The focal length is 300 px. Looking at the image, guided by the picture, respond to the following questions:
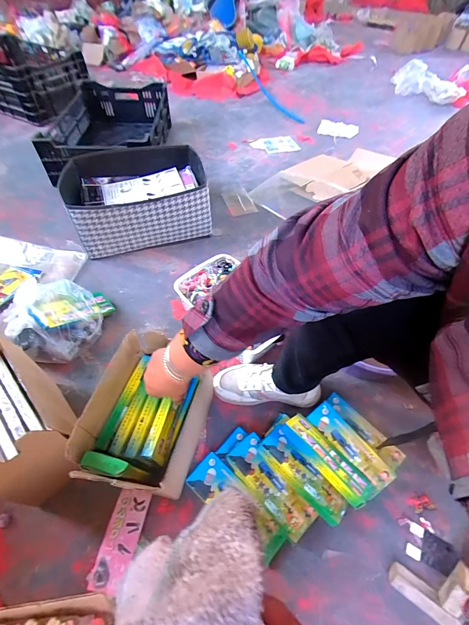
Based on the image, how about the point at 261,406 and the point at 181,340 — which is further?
the point at 261,406

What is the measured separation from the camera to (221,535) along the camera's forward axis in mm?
151

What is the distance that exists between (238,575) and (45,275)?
40.72 inches

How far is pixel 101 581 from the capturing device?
495 mm

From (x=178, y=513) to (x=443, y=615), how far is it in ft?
1.486

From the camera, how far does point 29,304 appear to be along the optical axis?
27.08 inches

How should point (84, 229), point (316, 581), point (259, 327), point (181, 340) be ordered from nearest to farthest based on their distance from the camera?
point (259, 327)
point (181, 340)
point (316, 581)
point (84, 229)

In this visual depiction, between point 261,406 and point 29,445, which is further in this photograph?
point 261,406

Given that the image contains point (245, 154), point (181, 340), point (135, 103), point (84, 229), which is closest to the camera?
point (181, 340)

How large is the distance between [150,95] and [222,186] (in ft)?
2.463

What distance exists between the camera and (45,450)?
47.3 centimetres

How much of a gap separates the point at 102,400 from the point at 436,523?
65.3cm

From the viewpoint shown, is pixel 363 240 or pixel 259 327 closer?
pixel 363 240

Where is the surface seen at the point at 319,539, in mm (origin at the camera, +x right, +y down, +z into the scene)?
(156, 417, 554)

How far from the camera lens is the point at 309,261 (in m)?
0.276

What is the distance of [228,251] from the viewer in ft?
3.320

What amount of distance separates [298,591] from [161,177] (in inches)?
48.02

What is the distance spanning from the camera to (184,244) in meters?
1.029

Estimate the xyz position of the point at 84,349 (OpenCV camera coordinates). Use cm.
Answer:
(-38.3, 9.6, 77.1)

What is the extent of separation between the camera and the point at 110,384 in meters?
0.511

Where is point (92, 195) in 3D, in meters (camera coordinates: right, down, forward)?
(-0.506, -0.418, 1.074)

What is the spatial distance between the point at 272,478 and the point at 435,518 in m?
0.319

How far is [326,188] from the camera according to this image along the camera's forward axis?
112.9 centimetres
